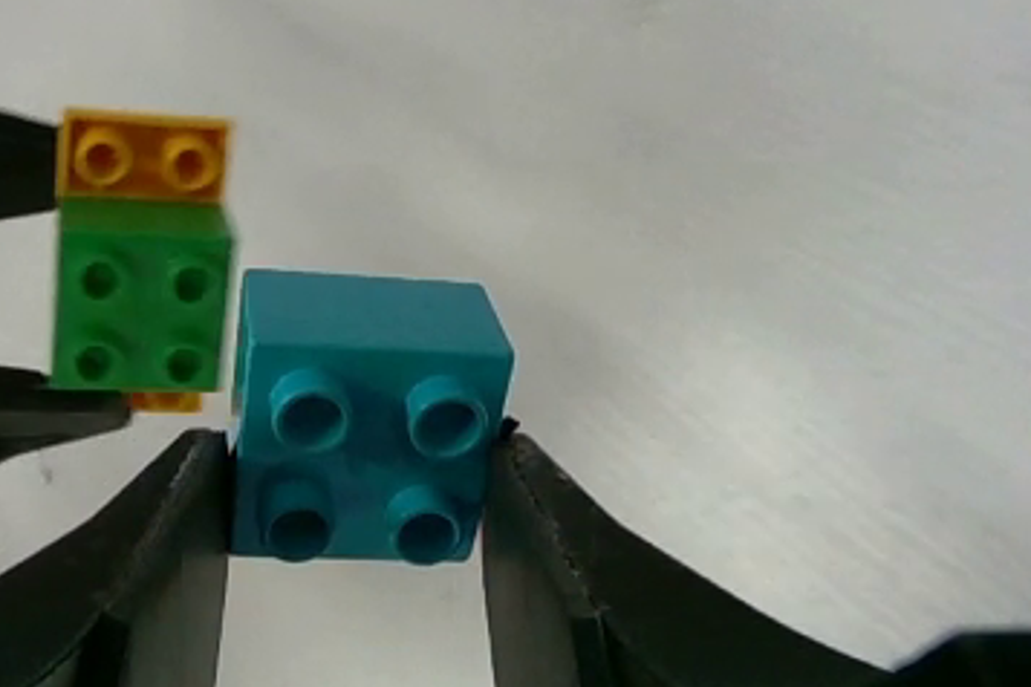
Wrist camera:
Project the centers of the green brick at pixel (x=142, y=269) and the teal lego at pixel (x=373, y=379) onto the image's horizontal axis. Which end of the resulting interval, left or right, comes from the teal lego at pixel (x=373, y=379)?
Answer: right
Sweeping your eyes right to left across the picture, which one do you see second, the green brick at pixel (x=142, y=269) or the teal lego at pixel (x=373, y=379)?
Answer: the green brick
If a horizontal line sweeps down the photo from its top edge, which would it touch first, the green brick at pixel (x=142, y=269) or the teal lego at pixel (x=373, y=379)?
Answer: the green brick
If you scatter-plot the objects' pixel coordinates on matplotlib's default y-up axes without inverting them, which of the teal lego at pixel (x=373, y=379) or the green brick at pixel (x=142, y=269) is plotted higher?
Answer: the teal lego
